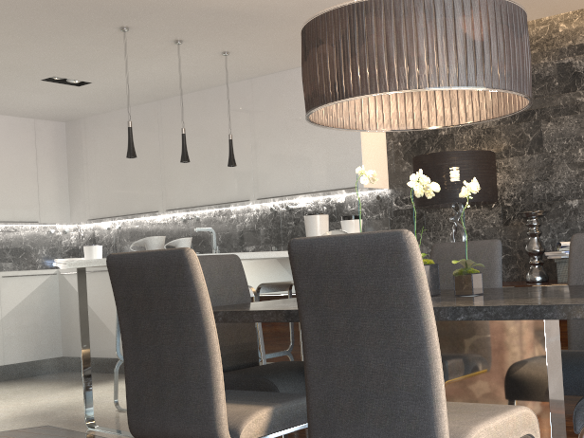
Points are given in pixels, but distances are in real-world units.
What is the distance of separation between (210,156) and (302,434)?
359cm

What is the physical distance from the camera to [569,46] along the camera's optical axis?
5.72m

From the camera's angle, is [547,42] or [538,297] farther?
[547,42]

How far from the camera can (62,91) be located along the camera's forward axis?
7.37 meters

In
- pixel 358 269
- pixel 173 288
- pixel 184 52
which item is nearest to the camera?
pixel 358 269

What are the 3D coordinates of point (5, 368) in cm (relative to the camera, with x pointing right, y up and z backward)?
(-261, -137, -784)

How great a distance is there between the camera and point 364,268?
1919 millimetres

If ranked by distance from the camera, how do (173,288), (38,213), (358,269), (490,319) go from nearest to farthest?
(358,269) → (490,319) → (173,288) → (38,213)

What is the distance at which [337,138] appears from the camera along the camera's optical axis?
6577 mm

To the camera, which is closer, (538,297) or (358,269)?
(358,269)

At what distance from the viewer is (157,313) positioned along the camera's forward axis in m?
2.40

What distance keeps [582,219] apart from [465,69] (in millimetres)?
3439

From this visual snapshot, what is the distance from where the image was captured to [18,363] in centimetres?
794

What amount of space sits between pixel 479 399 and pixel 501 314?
0.65 meters

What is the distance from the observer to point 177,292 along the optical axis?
2335mm

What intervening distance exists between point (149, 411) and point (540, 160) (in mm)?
4152

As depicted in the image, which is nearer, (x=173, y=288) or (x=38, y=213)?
(x=173, y=288)

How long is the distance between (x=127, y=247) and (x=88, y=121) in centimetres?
132

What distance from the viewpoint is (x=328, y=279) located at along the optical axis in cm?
199

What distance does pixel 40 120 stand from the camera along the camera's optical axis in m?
8.60

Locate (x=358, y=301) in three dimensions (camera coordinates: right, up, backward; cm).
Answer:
(16, -20, -195)

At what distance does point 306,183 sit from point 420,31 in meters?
4.24

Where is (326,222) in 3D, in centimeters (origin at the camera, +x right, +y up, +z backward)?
(27, -3, -646)
